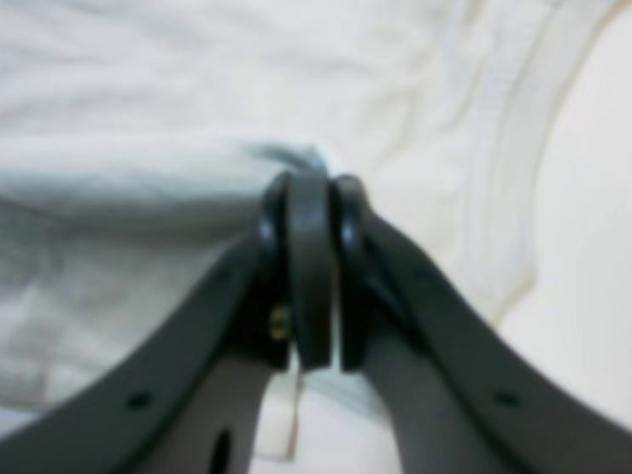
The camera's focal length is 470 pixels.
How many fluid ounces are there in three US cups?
There are 24 US fluid ounces in three US cups.
how far away is the point at 532,76 from the camera in this shot
Use meters.
Its depth is about 0.193 m.
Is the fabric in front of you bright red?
No, the fabric is a pale white or light bluish-grey.
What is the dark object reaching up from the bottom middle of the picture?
It looks like your own black gripper, with its fingers pointing into the scene.
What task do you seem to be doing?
Handling or folding a cloth
